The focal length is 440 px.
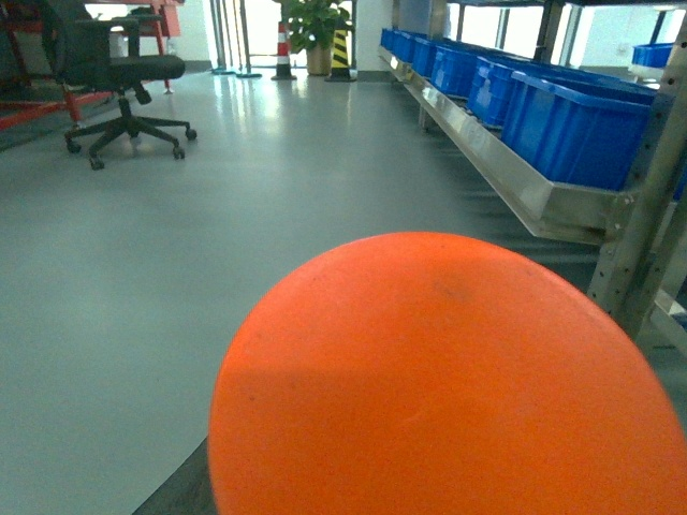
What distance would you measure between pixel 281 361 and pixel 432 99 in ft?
5.928

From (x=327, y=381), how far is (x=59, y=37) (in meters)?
2.368

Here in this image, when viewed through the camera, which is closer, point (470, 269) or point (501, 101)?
point (470, 269)

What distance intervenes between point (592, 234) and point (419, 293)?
2.949 ft

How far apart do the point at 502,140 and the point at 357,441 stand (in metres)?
1.139

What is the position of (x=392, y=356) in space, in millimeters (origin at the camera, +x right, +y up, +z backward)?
(7, -16, -79)

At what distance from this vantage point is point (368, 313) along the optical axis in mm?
85

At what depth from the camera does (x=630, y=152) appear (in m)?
0.795

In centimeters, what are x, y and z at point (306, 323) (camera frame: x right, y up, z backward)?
(-0.9, -1.1, -8.5)

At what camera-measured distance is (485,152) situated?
111.2 cm

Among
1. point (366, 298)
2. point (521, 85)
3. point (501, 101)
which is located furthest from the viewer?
point (501, 101)

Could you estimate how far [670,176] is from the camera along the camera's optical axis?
2.366 feet

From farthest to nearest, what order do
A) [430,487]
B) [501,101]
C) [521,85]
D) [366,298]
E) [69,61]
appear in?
[69,61] > [501,101] > [521,85] > [366,298] > [430,487]

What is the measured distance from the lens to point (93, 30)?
1.774 m

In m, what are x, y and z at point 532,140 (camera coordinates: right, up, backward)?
(0.388, 0.276, -0.928)

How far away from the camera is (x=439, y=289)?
0.089 meters

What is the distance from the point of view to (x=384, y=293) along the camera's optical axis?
8.9 cm

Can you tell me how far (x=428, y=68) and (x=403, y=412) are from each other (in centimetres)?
218.8

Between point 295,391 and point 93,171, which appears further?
point 93,171

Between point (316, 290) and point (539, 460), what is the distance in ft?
0.165

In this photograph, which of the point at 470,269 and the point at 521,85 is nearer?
the point at 470,269

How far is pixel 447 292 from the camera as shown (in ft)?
0.291

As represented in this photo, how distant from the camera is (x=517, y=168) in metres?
0.920
